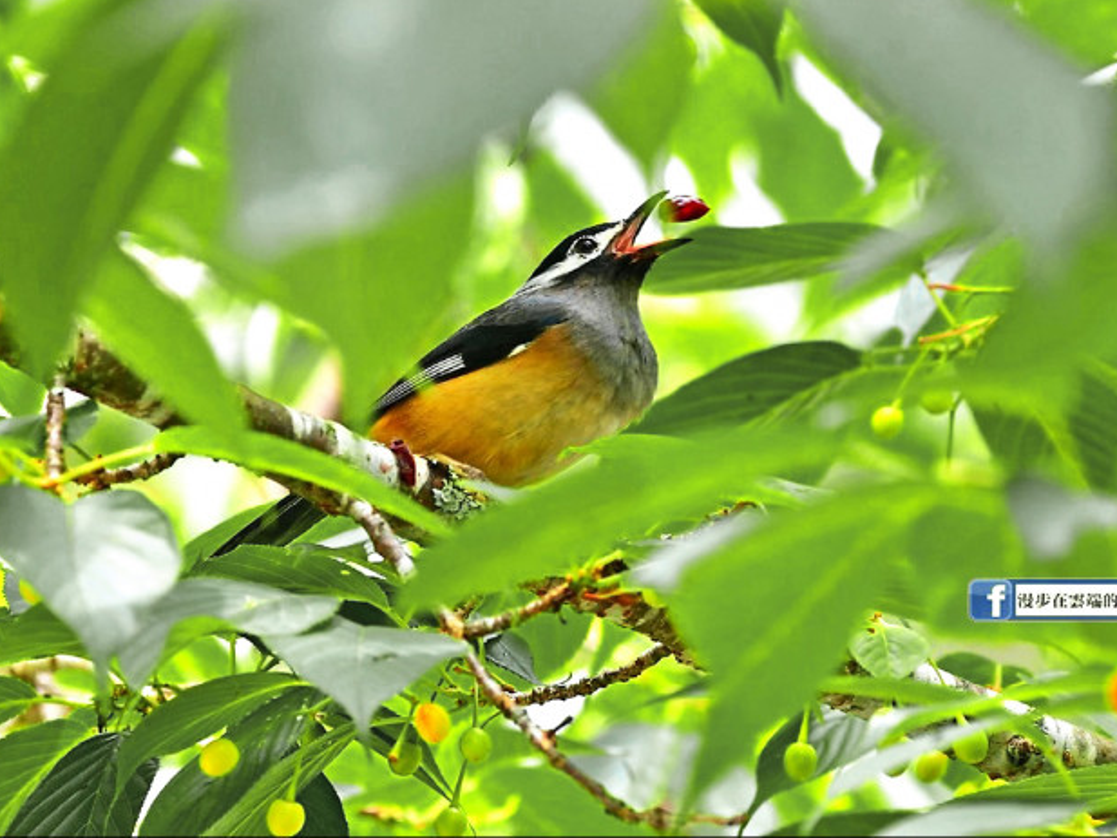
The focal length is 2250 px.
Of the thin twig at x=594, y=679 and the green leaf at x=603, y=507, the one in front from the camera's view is the green leaf.
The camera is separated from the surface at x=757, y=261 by 33.7 inches.
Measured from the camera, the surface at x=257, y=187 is 19.6 inches away.
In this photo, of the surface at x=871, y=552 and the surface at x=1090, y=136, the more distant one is the surface at x=871, y=552.
